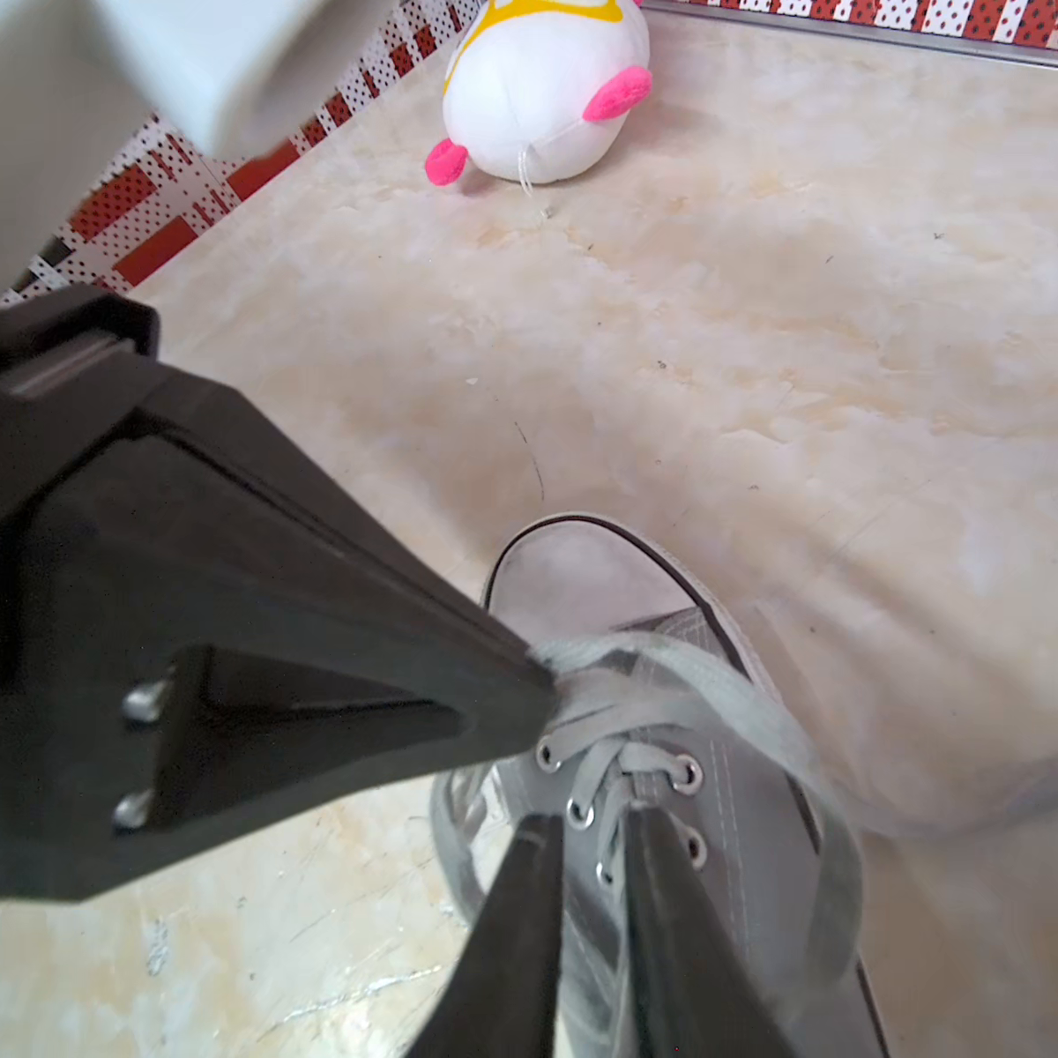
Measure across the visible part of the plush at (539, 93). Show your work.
Real span ≈ 11.9 cm
Edges: (443, 93), (649, 93)
Span in pixels = 649 - 443 = 206 px
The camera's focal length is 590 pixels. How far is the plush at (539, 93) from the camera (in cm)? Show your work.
Depth = focal length * real span / span in pixels = 590 * 11.9 / 206 = 34.1 cm
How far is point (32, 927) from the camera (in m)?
0.224
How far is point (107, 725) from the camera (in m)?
0.077
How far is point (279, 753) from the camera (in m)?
0.101
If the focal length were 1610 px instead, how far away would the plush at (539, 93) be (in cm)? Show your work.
Depth = focal length * real span / span in pixels = 1610 * 11.9 / 206 = 93.0 cm
